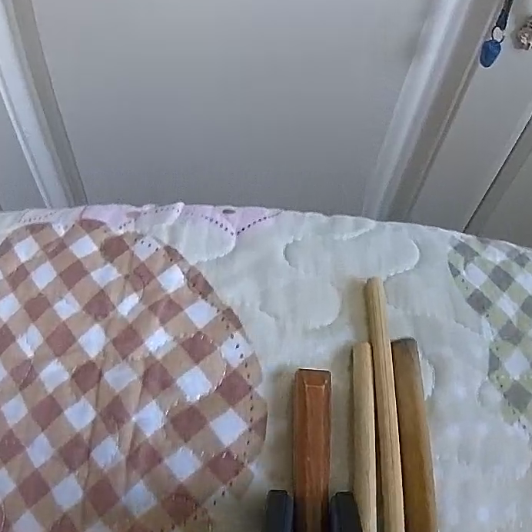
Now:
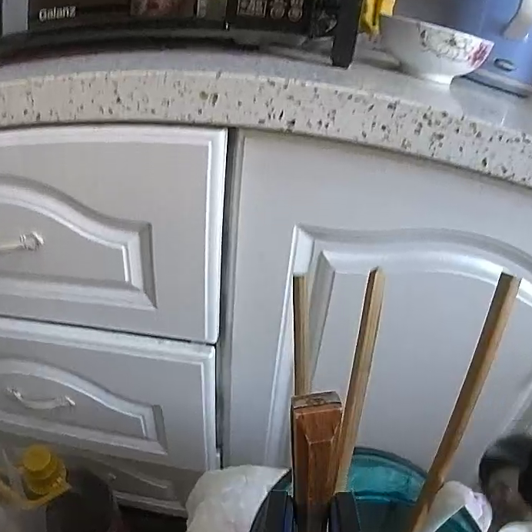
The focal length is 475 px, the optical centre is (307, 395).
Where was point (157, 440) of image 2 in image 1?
out of view
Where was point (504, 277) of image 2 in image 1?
out of view
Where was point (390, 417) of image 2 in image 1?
[192, 138]
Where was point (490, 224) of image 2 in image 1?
out of view
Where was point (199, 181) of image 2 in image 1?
out of view
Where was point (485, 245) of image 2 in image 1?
out of view
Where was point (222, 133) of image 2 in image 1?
out of view
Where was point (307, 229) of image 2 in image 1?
out of view
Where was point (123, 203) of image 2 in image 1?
out of view
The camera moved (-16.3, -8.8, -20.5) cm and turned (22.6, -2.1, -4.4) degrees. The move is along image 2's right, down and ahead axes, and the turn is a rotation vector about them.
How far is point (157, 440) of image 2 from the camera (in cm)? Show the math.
Same point in image 1: out of view, so can't triangulate
Depth by eye: about 57.4 cm
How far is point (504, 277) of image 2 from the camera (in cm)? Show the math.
Same point in image 1: out of view, so can't triangulate
Depth by eye: about 17.4 cm
